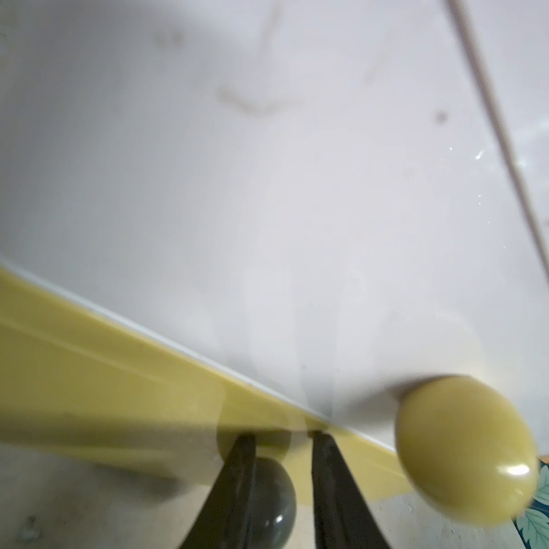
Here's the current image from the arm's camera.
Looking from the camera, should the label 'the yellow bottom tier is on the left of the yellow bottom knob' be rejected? No
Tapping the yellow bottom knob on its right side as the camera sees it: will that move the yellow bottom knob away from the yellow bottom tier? No
